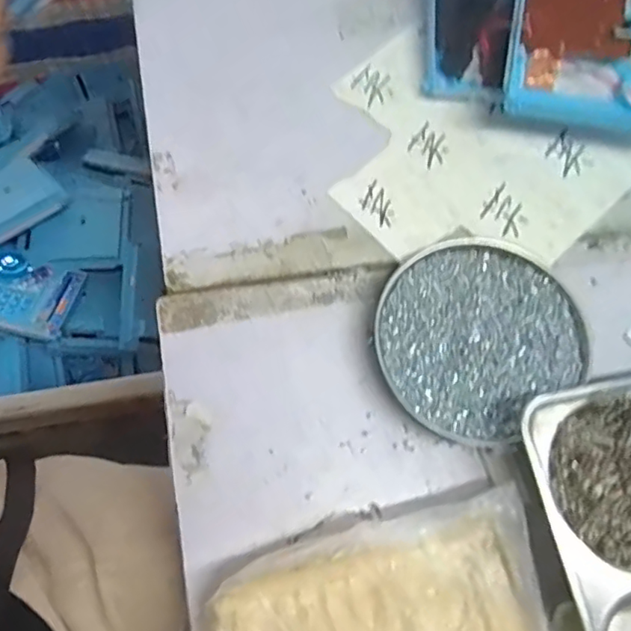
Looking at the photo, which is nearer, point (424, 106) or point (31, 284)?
point (424, 106)

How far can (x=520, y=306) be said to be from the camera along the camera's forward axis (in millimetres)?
408

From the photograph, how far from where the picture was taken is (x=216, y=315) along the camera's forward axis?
397mm

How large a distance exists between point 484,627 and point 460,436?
109 mm

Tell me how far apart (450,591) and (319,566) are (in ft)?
0.254

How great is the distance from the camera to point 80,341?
0.772 meters

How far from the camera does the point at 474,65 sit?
0.459 metres

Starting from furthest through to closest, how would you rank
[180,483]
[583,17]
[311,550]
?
[583,17] → [180,483] → [311,550]

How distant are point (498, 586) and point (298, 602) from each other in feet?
0.381

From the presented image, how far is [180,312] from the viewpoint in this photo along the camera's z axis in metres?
0.393

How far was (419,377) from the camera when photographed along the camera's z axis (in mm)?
390

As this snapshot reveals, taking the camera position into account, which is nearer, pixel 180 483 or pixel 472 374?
pixel 180 483

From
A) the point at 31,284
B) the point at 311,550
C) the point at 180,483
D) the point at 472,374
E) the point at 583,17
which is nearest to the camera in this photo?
the point at 311,550

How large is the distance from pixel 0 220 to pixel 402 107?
568mm

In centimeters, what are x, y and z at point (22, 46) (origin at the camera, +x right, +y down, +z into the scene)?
(-58.1, -53.0, 107.8)

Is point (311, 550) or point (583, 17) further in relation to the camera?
point (583, 17)

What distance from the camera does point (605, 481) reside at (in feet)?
1.147

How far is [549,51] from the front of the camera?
0.435 meters

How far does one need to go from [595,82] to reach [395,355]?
0.797 ft

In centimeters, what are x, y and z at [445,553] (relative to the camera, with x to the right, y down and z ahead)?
(7.4, 14.0, 33.8)

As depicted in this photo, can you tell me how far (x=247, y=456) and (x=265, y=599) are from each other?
3.48 inches

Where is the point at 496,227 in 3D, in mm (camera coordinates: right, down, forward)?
(126, -61, 428)

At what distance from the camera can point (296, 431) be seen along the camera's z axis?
1.240 ft
